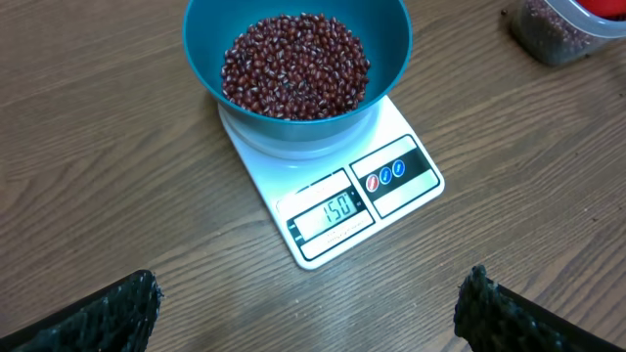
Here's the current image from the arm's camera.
Measured against the claw, the white scale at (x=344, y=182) lies right.
I need to move sideways to line up with the blue bowl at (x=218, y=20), and the move is 3 inches left.
The camera sees the display at (x=337, y=208) at a depth of 11 inches.
The distance between the lens and the white scale is 11 inches.
